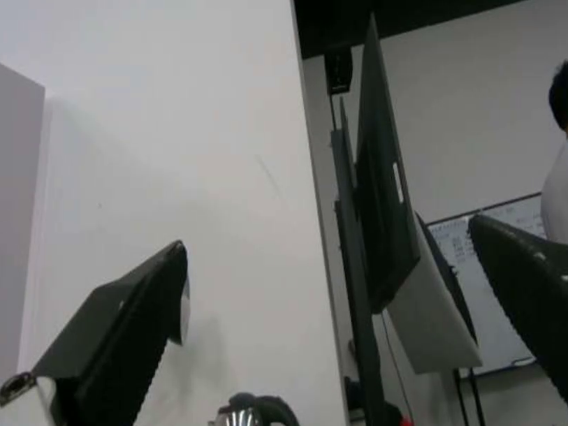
Q1. Depth to pixel <68, 258>, please. Answer in centimeters.
A1. 102.2 cm

Q2. Give an estimate of the distance between pixel <191, 231> and pixel <165, 227>. Answer in centimeters.
A2. 8.1 cm

Q3. Please report the distance between the lens and pixel <165, 227>. Answer in centimeters.
A3. 99.9 cm

Q4. distance from camera to pixel <312, 92>, in centimeters?
A4. 359.9 cm

Q5. Let me know the depth of pixel <191, 231>. Answer in centimeters.
A5. 98.3 cm

